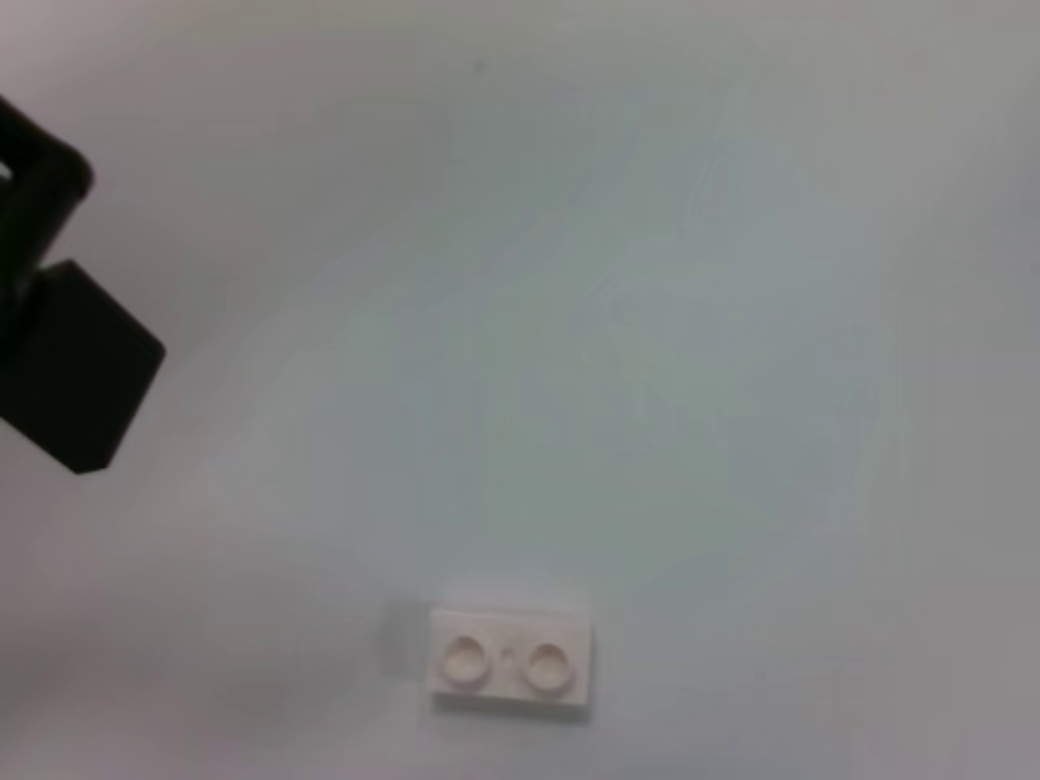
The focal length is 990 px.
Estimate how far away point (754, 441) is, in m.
0.20
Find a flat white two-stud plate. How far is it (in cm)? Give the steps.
Pixel: (512, 658)
Edge pixels: (427, 658), (592, 669)
Size in pixels = √((592 - 427)² + (669 - 658)²) = 165 px
Real size ≈ 3.2 cm
Depth = focal length × real size / size in pixels = 990 × 3.2 / 165 = 19.2 cm
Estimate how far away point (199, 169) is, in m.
0.21
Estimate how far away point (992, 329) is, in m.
0.20
